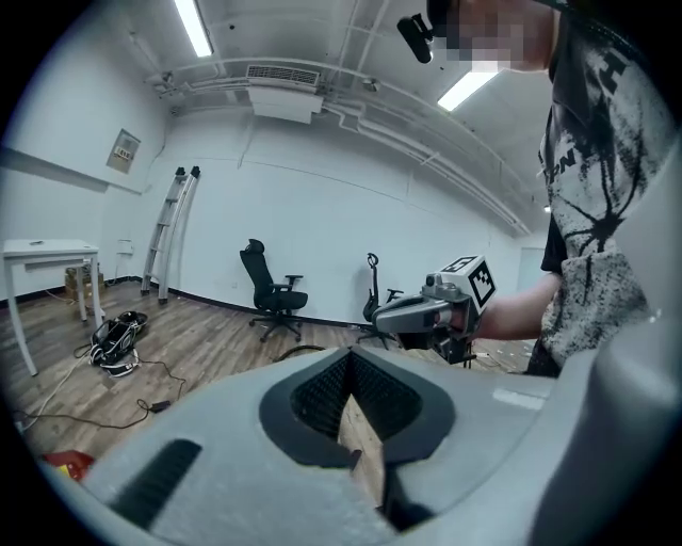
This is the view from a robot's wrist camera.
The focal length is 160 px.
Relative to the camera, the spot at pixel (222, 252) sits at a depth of 6ft.
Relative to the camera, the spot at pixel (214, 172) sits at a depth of 6ft.
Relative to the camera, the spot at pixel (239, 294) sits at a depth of 7ft.
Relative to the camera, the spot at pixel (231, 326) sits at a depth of 5ft.
